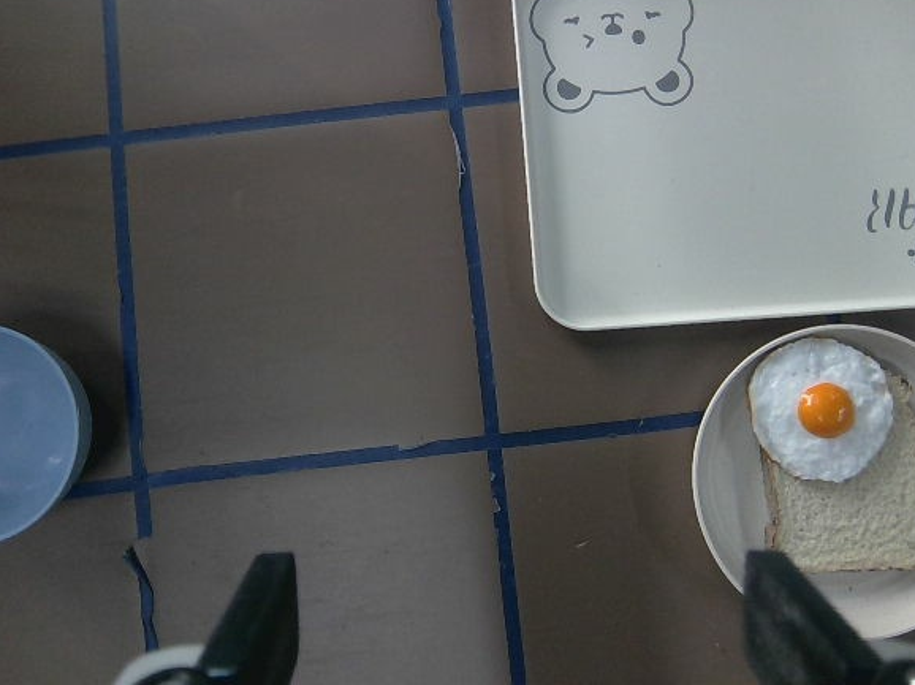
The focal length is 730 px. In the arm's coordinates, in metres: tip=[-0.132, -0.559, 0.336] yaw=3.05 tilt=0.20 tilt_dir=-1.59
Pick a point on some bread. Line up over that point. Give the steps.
Bread: at (873, 519)
Spot straight below the gripper: (484, 438)
Error right in the image ≈ 0.248 m
Error up in the image ≈ -0.054 m
Image right, in the arm's axes = (cos(yaw), sin(yaw)) = (cos(3.05), sin(3.05)) = (-0.996, 0.091)
Image up, in the arm's axes = (-sin(yaw), cos(yaw)) = (-0.091, -0.996)
Move = error right · image right + error up · image up = 0.248 · (-0.996, 0.091) + (-0.054) · (-0.091, -0.996) = (-0.242, 0.076) m
Goal = tip + move = (-0.132, -0.559) + (-0.242, 0.076) = (-0.374, -0.483) m
Length of the move = √((-0.242)² + 0.076²) = 0.254 m
Lined up before the move (within 0.02 m)? 0.254 ≥ 0.02, so no
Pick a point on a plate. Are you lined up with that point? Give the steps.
Plate: at (887, 605)
Spot straight below the gripper: (484, 438)
Error right in the image ≈ 0.257 m
Error up in the image ≈ -0.109 m
Image right, in the arm's axes = (cos(yaw), sin(yaw)) = (cos(3.05), sin(3.05)) = (-0.996, 0.091)
Image up, in the arm's axes = (-sin(yaw), cos(yaw)) = (-0.091, -0.996)
Move = error right · image right + error up · image up = 0.257 · (-0.996, 0.091) + (-0.109) · (-0.091, -0.996) = (-0.246, 0.132) m
Goal = tip + move = (-0.132, -0.559) + (-0.246, 0.132) = (-0.378, -0.427) m
Length of the move = √((-0.246)² + 0.132²) = 0.279 m
Lined up (within 0.02 m)? 0.279 ≥ 0.02, so no
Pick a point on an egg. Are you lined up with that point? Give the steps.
Egg: at (820, 401)
Spot straight below the gripper: (484, 438)
Error right in the image ≈ 0.211 m
Error up in the image ≈ 0.023 m
Image right, in the arm's axes = (cos(yaw), sin(yaw)) = (cos(3.05), sin(3.05)) = (-0.996, 0.091)
Image up, in the arm's axes = (-sin(yaw), cos(yaw)) = (-0.091, -0.996)
Move = error right · image right + error up · image up = 0.211 · (-0.996, 0.091) + 0.023 · (-0.091, -0.996) = (-0.212, -0.004) m
Goal = tip + move = (-0.132, -0.559) + (-0.212, -0.004) = (-0.344, -0.563) m
Length of the move = √((-0.212)² + (-0.004)²) = 0.212 m
Lined up (within 0.02 m)? 0.212 ≥ 0.02, so no
